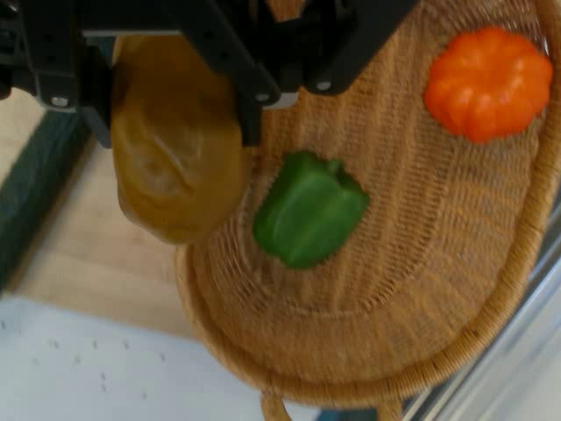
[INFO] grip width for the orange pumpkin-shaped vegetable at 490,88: 7.8 cm.
